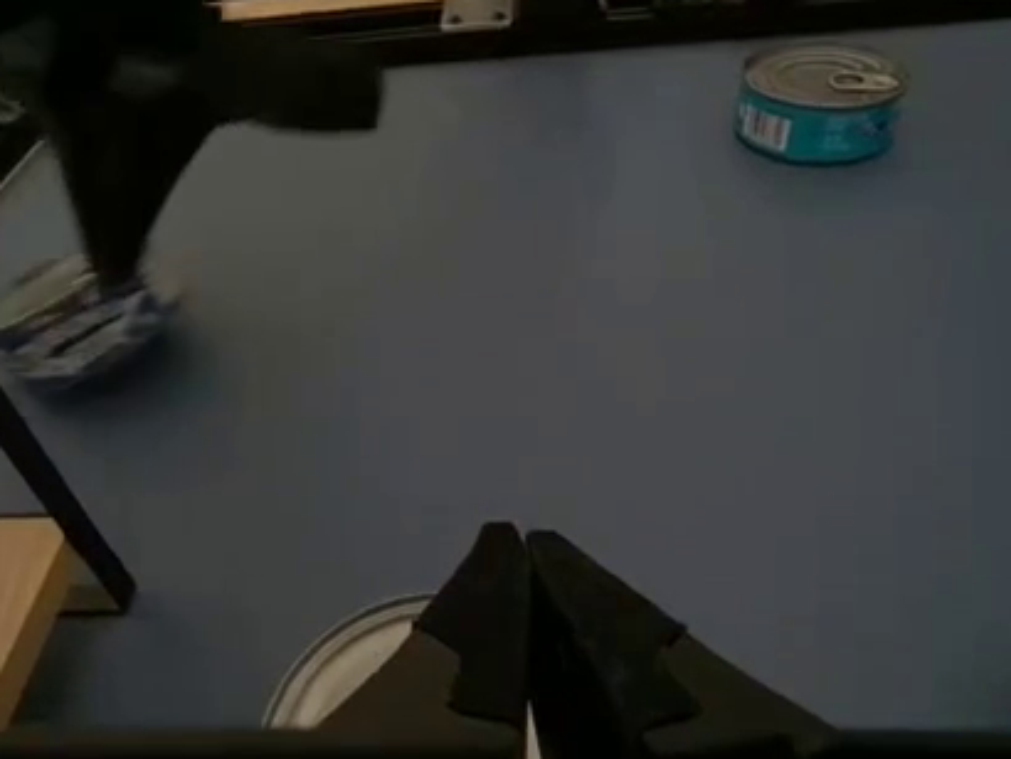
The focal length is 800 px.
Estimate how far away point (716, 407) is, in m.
0.309
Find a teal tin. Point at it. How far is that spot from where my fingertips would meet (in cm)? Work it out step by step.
Where the fingertips would meet: at (538, 572), depth ≈ 11.0 cm
Teal tin: at (822, 92), depth ≈ 41.4 cm
Ahead = object depth - fingertip depth = 41.4 - 11.0 = 30.4 cm
Right of the fingertips ≈ 17.7 cm
Down from the fingertips ≈ -19.7 cm
Total distance = √(ahead² + right² + down²) = √(30.4² + 17.7² + (-19.7)²) = 40.3 cm
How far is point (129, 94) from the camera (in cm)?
26.6
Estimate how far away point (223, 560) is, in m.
0.281
